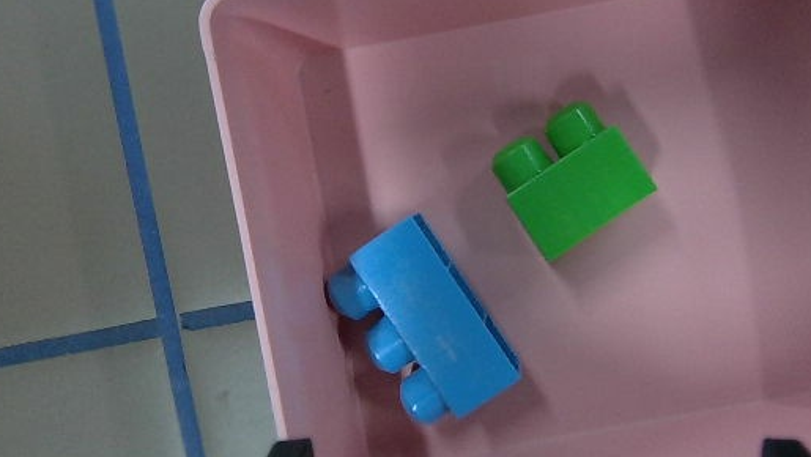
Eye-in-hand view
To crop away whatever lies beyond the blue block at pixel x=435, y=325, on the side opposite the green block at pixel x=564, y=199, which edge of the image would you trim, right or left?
left
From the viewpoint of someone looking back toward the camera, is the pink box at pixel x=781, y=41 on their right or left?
left
